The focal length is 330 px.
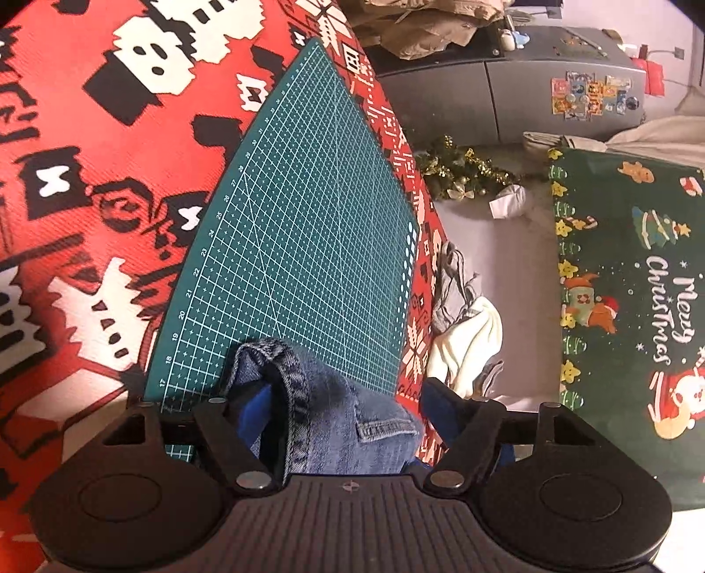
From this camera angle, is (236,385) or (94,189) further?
(236,385)

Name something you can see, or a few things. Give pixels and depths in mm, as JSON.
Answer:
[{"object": "green cutting mat", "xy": [299, 246], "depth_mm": 202}]

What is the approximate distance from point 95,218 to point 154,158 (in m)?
0.04

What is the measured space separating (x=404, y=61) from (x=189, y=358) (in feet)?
5.08

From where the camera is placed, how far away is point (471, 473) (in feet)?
0.20

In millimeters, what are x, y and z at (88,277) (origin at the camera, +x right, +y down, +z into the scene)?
(-92, -11, 87)

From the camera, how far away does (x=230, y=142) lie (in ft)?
0.47

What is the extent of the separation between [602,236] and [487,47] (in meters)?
0.92

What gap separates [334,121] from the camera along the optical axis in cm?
23.2

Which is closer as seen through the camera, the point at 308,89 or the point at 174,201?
the point at 174,201

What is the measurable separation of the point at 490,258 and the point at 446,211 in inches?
13.72

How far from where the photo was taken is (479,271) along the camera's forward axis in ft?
4.33

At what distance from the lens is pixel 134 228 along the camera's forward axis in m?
0.10

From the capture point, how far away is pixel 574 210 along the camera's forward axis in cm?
103.5

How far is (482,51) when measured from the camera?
3.254ft

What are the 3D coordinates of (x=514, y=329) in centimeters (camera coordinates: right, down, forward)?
(62.6, 7.7, 115.8)

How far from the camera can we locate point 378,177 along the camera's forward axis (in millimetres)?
313

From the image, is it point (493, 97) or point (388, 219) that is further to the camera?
point (493, 97)
